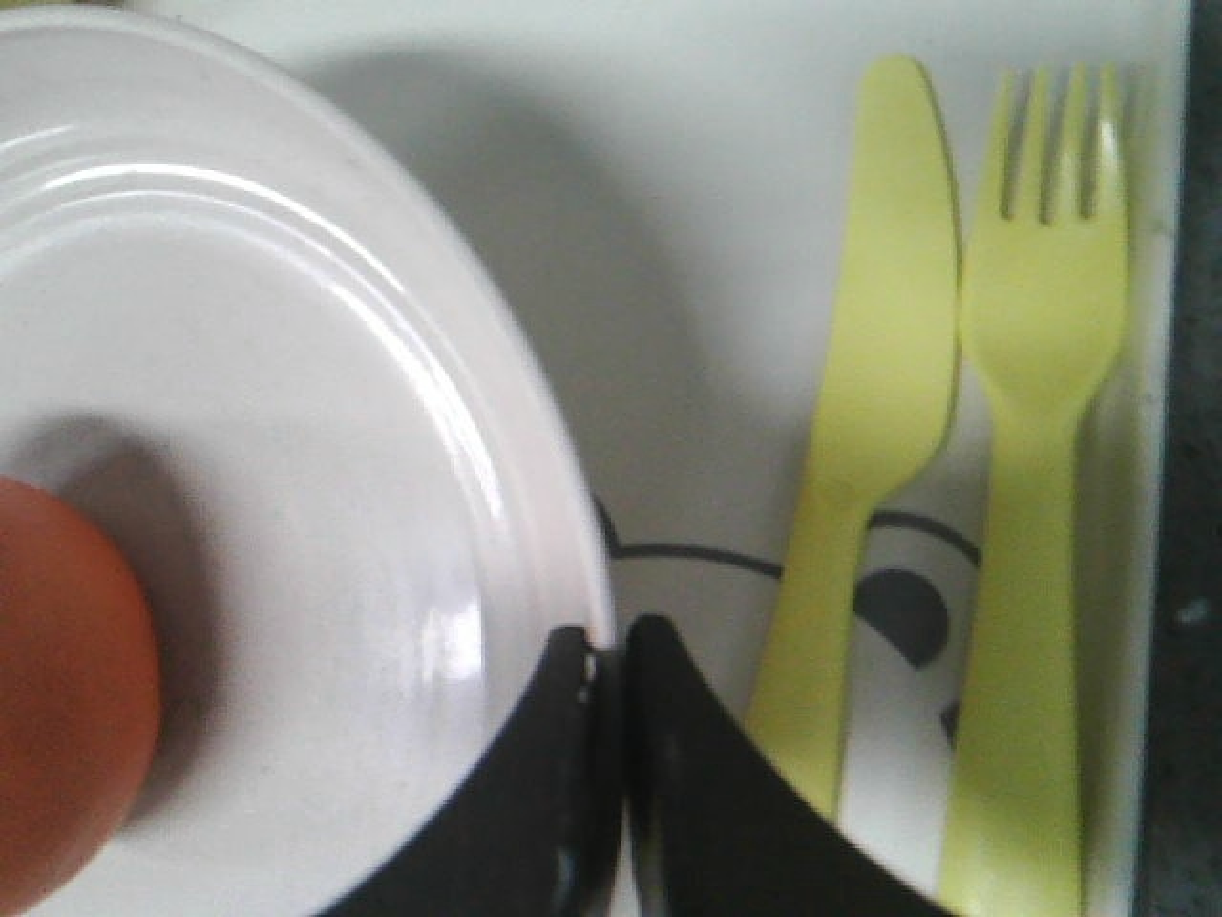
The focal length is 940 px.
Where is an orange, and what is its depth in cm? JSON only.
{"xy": [79, 648], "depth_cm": 14.4}
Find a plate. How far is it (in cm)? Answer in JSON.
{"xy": [264, 367], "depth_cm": 16.2}
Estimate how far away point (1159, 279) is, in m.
0.151
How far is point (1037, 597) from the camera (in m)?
0.155
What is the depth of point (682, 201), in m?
0.188
